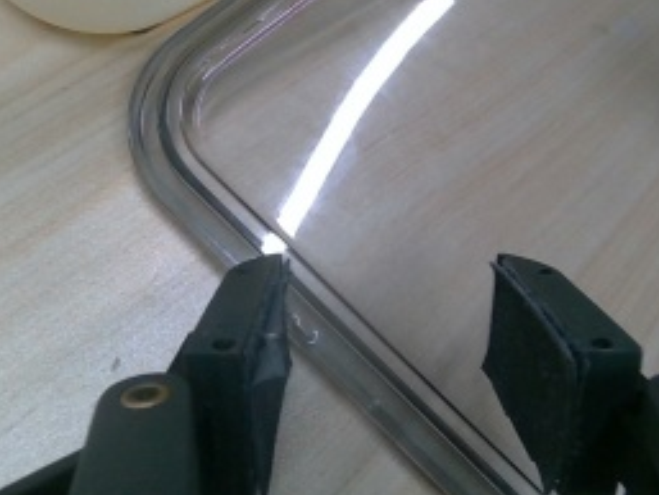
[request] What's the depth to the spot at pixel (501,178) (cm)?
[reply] about 14.4 centimetres
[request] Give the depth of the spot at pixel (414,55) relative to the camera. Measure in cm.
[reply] about 15.6 centimetres
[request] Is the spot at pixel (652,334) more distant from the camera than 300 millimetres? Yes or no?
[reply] no
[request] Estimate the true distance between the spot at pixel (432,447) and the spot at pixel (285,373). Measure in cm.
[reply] about 3.5 centimetres
